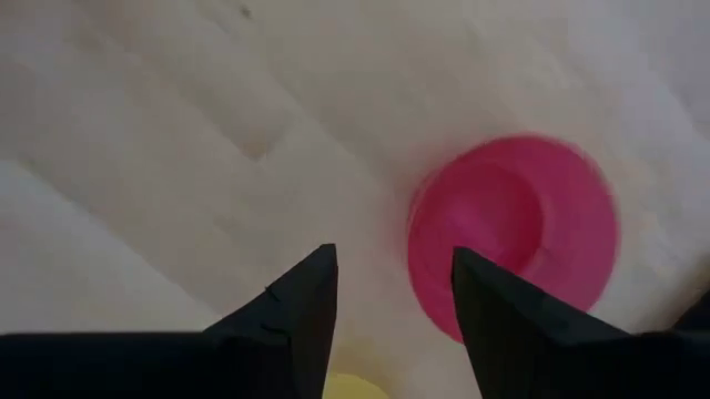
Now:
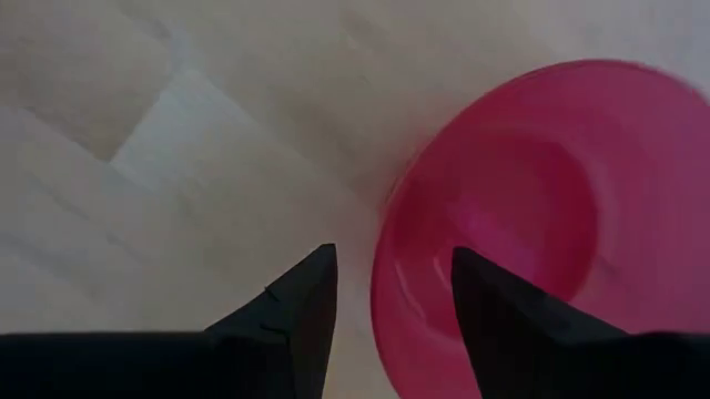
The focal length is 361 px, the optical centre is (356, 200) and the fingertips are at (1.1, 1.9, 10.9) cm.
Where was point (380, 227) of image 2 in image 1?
[410, 221]
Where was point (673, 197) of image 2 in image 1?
[587, 213]
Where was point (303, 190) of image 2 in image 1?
[360, 185]
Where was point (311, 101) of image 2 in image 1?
[368, 131]
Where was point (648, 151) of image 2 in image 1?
[573, 183]
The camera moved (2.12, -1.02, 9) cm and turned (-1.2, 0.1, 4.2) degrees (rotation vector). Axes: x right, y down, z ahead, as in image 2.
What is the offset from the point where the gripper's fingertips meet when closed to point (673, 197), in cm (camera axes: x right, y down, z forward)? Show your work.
Same point in image 1: (587, 213)
Lens distortion: small
Corrected for the turn = (587, 213) rotated by (1.2, -0.1, -4.2) degrees = (586, 189)
Disparity in x = 586 − 673 = -87 px
Pixels from centre = 586 − 356 = 230 px
Depth = (focal length × move right − pixels from centre × move ahead) / disparity = (361 × 2.12 − 230 × 9) / (-87) = (765.32 − 2070) / (-87) = -1304.68 / (-87) = 15.0 cm
Right of the camera ≈ 13.4 cm
Down from the camera ≈ -0.1 cm
From the fingertips = (right, down, depth) − fingertips = (13.4, -0.1, 15.0) − (1.1, 1.9, 10.9) = (12.3, -2.0, 4.1) cm
If I closed now, would that point be between the fingertips? no
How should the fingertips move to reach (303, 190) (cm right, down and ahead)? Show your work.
Same point in image 1: (360, 185)
Lens distortion: small
Corrected for the turn = (360, 185) rotated by (1.2, -0.1, -4.2) degrees = (358, 177)
Disparity in x = 358 − 303 = 55 px
Pixels from centre = 358 − 356 = 2 px
Depth = (focal length × move right − pixels from centre × move ahead) / disparity = (361 × 2.12 − 2 × 9) / 55 = (765.32 − 18) / 55 = 747.32 / 55 = 13.6 cm
Right of the camera = (x − centre x) × depth / focal length = (303 − 356) × 13.6 / 361 = -2.0 cm
Down from the camera = (y − centre y) × depth / focal length = (190 − 200) × 13.6 / 361 = -0.4 cm
From the fingertips = (right, down, depth) − fingertips = (-2.0, -0.4, 13.6) − (1.1, 1.9, 10.9) = (-3.1, -2.3, 2.7) cm
If I closed now, would that point be between the fingertips? no
